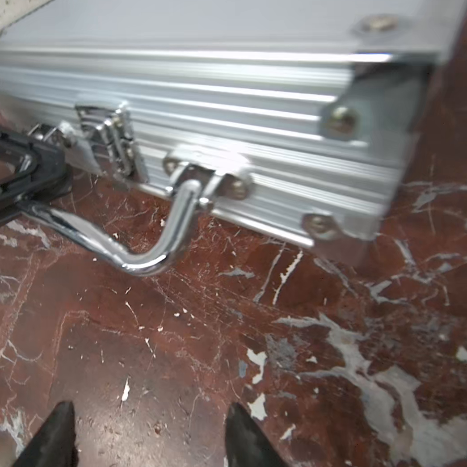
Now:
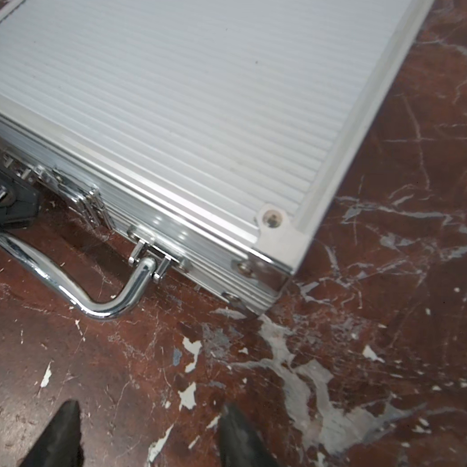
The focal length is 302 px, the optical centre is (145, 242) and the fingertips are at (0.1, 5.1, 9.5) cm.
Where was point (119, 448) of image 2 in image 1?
[196, 457]
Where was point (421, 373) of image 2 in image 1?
out of view
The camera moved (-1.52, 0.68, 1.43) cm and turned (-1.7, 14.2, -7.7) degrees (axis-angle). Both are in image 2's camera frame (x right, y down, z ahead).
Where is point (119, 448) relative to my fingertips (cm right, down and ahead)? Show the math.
In image 1: (196, 457)
Lens distortion: small, but non-square pixels can throw off triangulation
Depth ≈ 16.0 cm
Right of the camera ≈ -1.3 cm
Down from the camera ≈ 10.2 cm
Offset = (right, down, depth) - fingertips = (-1.3, 10.2, 16.0) - (0.1, 5.1, 9.5) = (-1.4, 5.1, 6.5) cm
Is that point where the fingertips would close? no
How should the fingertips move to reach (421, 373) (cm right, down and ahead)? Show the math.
In image 1: out of view, so can't triangulate
Depth ≈ 14.7 cm
Right of the camera ≈ 13.5 cm
Down from the camera ≈ 6.0 cm
Offset = (right, down, depth) - fingertips = (13.5, 6.0, 14.7) - (0.1, 5.1, 9.5) = (13.4, 0.9, 5.2) cm
Is that point where the fingertips would close? no
